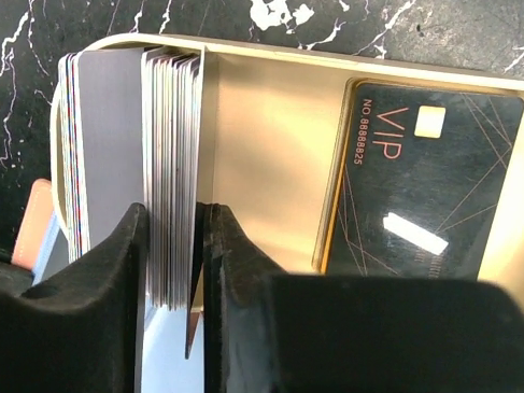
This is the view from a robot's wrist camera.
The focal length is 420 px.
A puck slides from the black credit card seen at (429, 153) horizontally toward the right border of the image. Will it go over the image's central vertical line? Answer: No.
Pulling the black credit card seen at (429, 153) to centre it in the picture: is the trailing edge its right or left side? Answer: Right.
